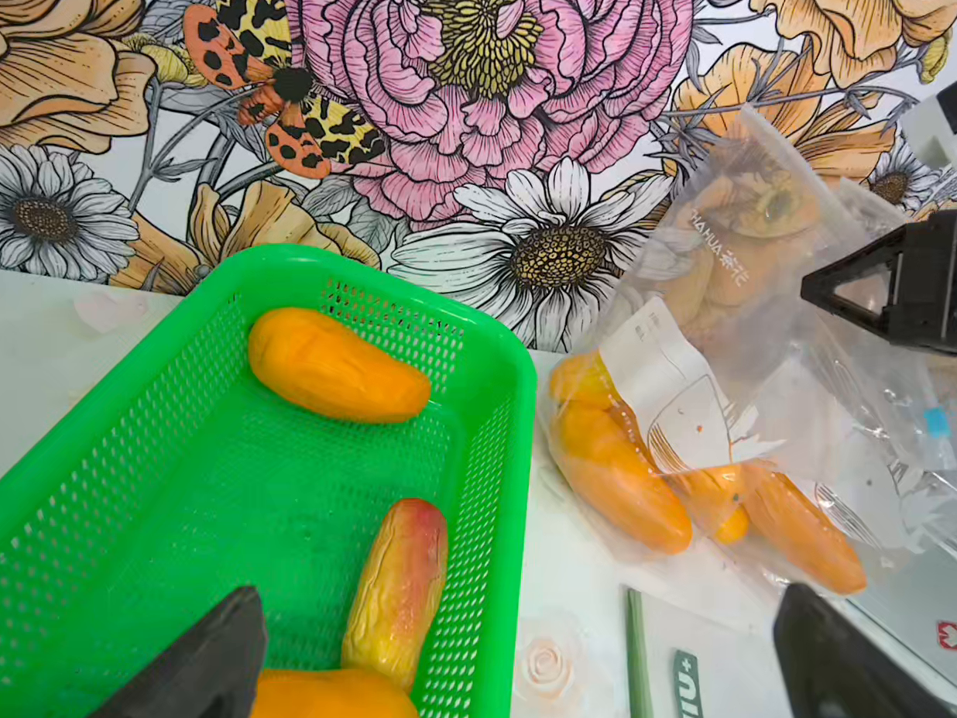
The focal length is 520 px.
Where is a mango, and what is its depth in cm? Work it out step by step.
Position in the image: (400, 584)
Edge pixels: (360, 579), (438, 604)
Span in the image = sqrt((438 - 360)**2 + (604 - 579)**2) = 82 px
Physical span ~ 5.4 cm
Distance = focal length * physical span / span in the image = 520 * 5.4 / 82 = 34.2 cm
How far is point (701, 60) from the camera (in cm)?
46.2
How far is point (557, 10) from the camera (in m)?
0.409
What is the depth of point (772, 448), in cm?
46.8
